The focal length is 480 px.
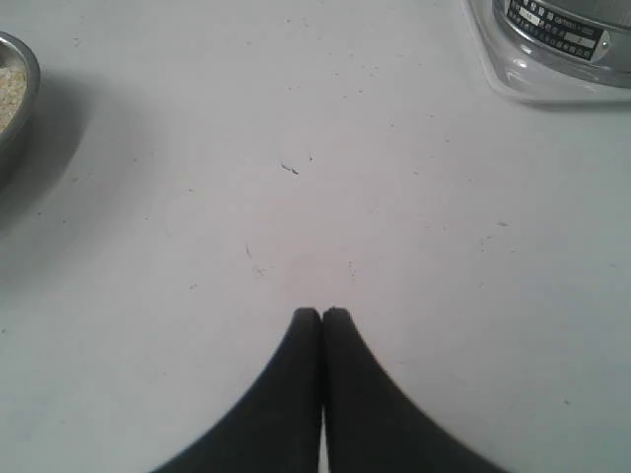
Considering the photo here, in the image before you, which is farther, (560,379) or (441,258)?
(441,258)

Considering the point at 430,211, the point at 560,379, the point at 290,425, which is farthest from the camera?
the point at 430,211

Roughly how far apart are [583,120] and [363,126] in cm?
15.3

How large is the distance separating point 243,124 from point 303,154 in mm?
56

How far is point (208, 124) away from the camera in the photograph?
0.354 meters

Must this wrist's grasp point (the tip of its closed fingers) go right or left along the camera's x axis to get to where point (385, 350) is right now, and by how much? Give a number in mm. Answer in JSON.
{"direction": "right", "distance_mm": 32}

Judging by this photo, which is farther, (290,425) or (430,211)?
(430,211)

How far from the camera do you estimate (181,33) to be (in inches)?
17.39

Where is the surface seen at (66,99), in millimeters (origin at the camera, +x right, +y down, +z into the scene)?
(-192, -90, 381)

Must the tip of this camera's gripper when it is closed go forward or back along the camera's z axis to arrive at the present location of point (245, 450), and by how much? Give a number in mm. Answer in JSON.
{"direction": "back", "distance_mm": 56}

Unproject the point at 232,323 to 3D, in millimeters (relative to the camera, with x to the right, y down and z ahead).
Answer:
(-41, 55, 244)

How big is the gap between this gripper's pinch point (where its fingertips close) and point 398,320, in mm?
130

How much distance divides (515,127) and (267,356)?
0.763 feet

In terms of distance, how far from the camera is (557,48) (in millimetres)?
361

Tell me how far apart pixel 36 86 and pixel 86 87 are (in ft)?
0.220

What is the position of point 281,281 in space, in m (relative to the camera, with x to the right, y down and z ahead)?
(-0.017, 0.036, 0.259)

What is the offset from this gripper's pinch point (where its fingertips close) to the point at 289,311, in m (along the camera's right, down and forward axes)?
(-0.014, 0.018, 0.127)

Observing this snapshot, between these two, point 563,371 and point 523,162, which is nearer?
point 563,371

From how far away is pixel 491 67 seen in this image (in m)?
0.373

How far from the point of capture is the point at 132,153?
335 mm

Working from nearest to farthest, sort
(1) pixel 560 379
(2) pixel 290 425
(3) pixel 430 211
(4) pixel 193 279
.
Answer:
(2) pixel 290 425 < (1) pixel 560 379 < (4) pixel 193 279 < (3) pixel 430 211

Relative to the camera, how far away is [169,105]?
0.370 metres

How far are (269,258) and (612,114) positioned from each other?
0.264m

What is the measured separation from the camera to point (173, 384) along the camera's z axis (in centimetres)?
22.5

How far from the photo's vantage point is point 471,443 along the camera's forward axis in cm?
20.2

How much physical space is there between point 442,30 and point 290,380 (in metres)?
0.412

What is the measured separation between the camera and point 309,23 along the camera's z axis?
1.465 feet
